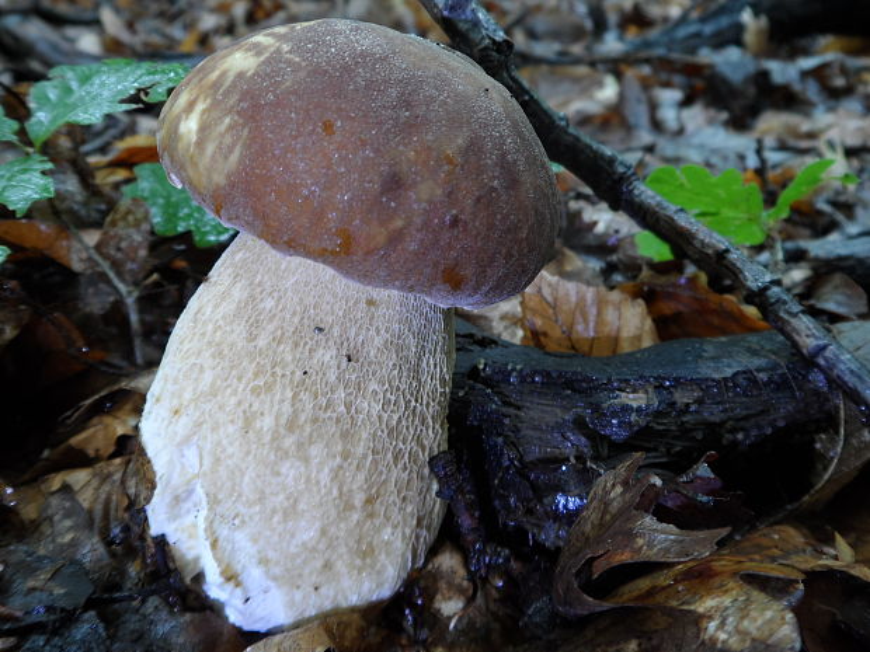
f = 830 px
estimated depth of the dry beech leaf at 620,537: 7.6 inches
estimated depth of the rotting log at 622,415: 8.9 inches
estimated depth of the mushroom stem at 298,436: 7.7 inches
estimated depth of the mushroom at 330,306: 7.8 inches
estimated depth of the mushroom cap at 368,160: 6.6 inches
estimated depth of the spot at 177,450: 7.9 inches
